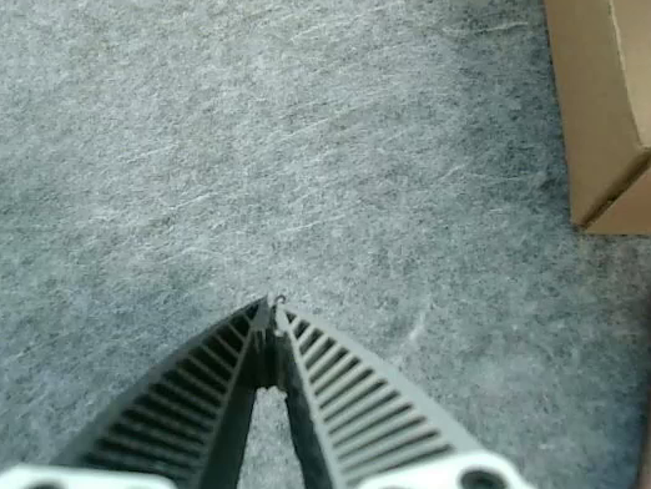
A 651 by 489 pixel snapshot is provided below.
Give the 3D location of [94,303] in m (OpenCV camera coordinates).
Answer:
(-0.078, 0.020, 0.189)

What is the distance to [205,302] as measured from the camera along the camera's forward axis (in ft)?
0.606

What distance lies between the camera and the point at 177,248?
0.192 meters

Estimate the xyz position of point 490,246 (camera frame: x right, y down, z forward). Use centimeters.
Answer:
(5.2, 0.1, 18.1)

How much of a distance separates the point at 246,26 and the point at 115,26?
0.056 m

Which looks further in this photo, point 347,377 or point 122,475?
point 347,377

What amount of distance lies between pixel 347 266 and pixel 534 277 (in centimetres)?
5.8

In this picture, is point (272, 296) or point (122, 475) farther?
point (272, 296)

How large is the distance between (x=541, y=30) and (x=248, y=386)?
0.553 ft

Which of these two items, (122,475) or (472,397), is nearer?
(122,475)

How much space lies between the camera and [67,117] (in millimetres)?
216

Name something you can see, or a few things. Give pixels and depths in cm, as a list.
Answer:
- grey felt tabletop (160, 112): 21.1 cm

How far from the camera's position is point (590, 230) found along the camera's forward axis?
0.174 metres

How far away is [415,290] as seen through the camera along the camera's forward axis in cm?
17.9

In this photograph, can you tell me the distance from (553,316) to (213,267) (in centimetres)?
10.8

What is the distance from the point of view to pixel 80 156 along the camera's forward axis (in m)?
0.209

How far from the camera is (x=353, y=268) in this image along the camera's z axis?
18.3 centimetres

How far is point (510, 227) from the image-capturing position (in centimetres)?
18.2
